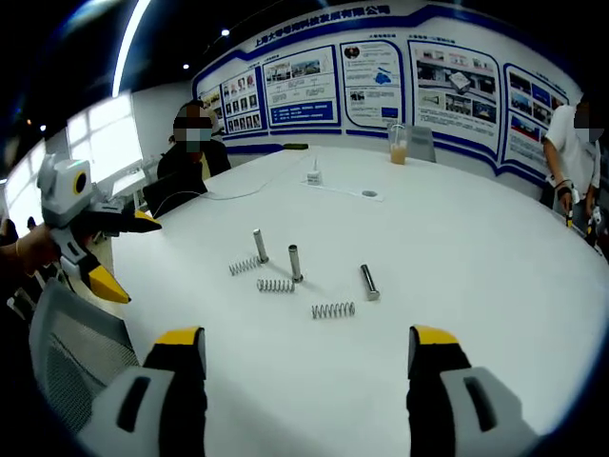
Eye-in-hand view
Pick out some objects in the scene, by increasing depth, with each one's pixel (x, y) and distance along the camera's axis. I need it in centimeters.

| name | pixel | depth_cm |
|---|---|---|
| metal spring | [346, 308] | 23.6 |
| metal pin | [373, 293] | 23.6 |
| metal pin | [297, 276] | 27.7 |
| metal spring | [264, 285] | 27.8 |
| metal spring | [235, 268] | 30.6 |
| metal pin | [263, 257] | 31.6 |
| white power adapter | [314, 177] | 56.4 |
| gray mesh chair | [148, 167] | 98.7 |
| gray mesh chair | [420, 139] | 138.9 |

